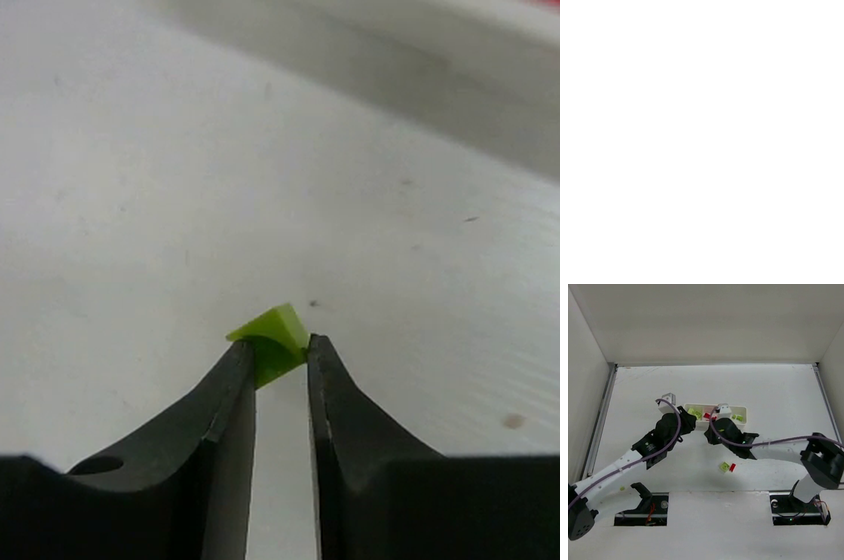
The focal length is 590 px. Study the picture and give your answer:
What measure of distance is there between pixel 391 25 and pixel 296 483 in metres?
0.158

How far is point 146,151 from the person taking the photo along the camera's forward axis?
227 millimetres

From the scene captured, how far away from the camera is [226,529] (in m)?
0.087

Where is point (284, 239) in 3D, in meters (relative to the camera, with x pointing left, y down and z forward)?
(-0.002, -0.014, 0.206)

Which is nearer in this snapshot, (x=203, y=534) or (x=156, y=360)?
(x=203, y=534)

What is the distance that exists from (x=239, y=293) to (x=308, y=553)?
0.304 feet

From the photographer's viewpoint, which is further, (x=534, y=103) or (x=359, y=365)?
(x=359, y=365)

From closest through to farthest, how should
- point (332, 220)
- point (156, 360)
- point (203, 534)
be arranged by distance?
point (203, 534) < point (332, 220) < point (156, 360)

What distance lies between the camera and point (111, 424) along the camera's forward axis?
23.0 cm

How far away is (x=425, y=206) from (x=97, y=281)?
0.130m

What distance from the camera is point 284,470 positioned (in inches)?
8.05

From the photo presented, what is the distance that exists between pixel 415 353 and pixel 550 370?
0.041 m

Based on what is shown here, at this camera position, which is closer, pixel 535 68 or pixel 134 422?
pixel 535 68

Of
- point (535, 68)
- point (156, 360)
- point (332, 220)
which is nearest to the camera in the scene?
point (535, 68)

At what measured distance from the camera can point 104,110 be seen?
0.768 feet

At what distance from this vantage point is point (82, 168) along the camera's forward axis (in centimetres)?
23.8

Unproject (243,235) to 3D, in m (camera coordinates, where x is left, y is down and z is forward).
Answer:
(0.013, -0.016, 0.211)

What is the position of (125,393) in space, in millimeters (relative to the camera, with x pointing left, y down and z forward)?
(59, 43, 228)

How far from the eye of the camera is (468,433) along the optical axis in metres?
0.182

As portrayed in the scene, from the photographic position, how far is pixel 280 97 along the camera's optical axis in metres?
0.207

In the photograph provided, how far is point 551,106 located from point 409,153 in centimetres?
4.5

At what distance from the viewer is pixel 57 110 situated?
0.243 m

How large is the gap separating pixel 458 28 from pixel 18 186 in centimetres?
18.3
